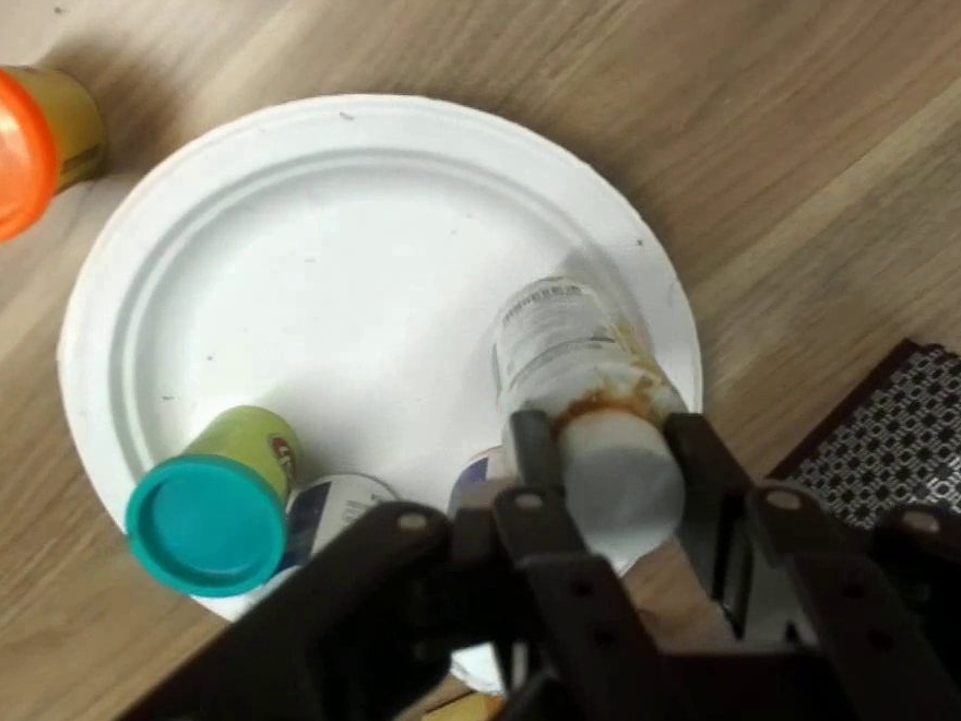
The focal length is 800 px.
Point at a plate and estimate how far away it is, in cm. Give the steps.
Pixel: (313, 255)
Endpoints: (64, 321), (679, 285)
Apparent span = sqrt((679 - 64)^2 + (321 - 285)^2) = 616 px
Real span: about 20.2 cm
Distance = focal length * real span / apparent span = 800 * 20.2 / 616 = 26.2 cm
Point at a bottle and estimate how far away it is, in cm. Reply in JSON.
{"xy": [576, 366], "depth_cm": 17.5}
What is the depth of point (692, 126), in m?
0.257
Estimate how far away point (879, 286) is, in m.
0.278
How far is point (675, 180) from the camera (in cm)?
26.4
